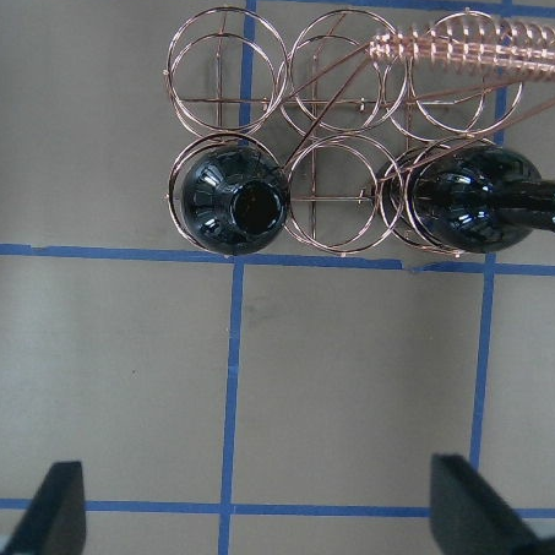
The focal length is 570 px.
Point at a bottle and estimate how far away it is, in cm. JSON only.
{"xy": [234, 192], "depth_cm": 26.7}
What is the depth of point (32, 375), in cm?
52.3
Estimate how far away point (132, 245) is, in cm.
51.9
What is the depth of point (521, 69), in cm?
20.0
